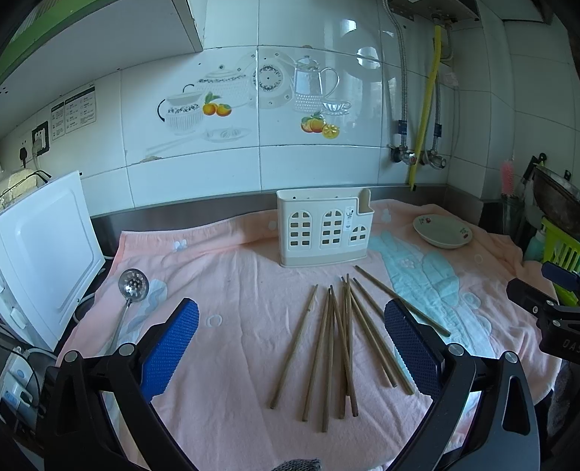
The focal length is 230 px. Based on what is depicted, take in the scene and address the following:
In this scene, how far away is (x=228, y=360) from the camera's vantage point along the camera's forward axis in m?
0.27

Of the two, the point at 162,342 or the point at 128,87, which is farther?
the point at 128,87

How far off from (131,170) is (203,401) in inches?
19.80

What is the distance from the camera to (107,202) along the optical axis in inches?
17.67

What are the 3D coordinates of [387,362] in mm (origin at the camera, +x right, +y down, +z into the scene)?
(131, 171, 255)

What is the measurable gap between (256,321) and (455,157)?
2.624ft

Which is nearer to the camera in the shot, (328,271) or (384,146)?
(328,271)

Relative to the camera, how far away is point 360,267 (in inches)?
17.98

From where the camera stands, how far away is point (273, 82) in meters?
0.44

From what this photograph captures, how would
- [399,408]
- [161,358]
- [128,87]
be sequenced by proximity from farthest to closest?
[128,87], [399,408], [161,358]

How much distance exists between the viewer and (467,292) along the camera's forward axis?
13.95 inches

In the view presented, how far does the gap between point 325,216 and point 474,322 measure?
0.35 metres

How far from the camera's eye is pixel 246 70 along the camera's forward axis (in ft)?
1.34

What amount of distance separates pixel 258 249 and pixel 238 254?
0.05 m

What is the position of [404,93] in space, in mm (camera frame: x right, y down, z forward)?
(302, -374, 467)

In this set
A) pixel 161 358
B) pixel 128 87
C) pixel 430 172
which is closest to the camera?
pixel 161 358

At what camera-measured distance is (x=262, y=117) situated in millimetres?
469

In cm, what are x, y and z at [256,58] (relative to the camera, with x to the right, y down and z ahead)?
(-7.7, -39.6, 40.0)

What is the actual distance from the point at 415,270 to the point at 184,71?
0.67m

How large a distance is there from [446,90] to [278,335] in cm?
84.8

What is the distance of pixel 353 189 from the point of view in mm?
474

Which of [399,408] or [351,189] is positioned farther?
[351,189]

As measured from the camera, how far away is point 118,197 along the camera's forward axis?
1.491ft
